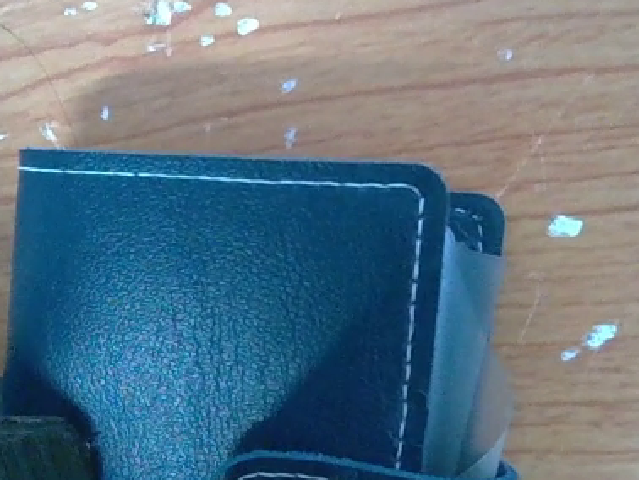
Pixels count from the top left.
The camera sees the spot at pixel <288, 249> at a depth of 0.095 m.
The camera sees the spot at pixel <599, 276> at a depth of 0.104 m.
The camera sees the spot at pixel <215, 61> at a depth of 0.118 m.
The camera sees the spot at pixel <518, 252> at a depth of 0.107 m.
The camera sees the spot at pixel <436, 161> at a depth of 0.110 m.
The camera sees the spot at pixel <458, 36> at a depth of 0.109 m.
